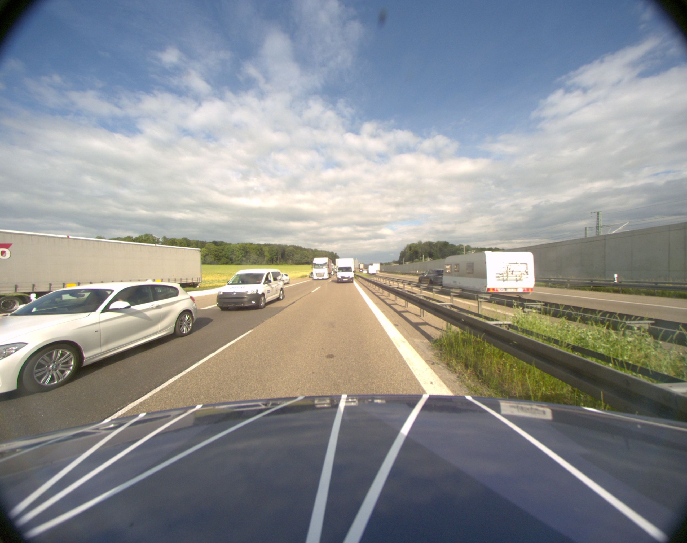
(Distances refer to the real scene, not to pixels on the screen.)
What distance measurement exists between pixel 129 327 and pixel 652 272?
3277 cm

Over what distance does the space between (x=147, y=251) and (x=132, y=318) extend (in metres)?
17.6

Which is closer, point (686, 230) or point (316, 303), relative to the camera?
point (316, 303)

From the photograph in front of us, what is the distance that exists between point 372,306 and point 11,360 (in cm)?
957

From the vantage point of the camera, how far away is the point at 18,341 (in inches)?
124

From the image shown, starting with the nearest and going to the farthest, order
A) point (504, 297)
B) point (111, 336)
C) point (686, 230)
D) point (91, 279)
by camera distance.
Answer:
point (111, 336) < point (504, 297) < point (91, 279) < point (686, 230)

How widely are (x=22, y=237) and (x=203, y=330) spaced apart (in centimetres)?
1377

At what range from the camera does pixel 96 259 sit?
50.1ft

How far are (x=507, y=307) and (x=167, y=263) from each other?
2311 cm

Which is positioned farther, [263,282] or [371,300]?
[371,300]

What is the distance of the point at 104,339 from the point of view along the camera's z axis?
401 cm

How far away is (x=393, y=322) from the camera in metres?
7.54

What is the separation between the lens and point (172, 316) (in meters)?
5.64

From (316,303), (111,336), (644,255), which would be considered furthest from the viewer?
(644,255)

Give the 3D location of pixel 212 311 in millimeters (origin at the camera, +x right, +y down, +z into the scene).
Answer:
(-5951, 1694, 10827)

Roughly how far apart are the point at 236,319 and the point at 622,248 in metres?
31.9

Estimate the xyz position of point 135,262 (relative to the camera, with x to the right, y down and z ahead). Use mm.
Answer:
(-15094, -877, 17367)

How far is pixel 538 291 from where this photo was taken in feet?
26.9

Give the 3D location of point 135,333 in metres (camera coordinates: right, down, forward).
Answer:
(-4.01, 1.13, 4.62)

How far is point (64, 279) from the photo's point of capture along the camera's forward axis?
13789 millimetres

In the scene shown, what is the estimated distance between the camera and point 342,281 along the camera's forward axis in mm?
29234

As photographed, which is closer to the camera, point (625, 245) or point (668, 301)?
point (668, 301)

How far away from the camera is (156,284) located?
18792 mm
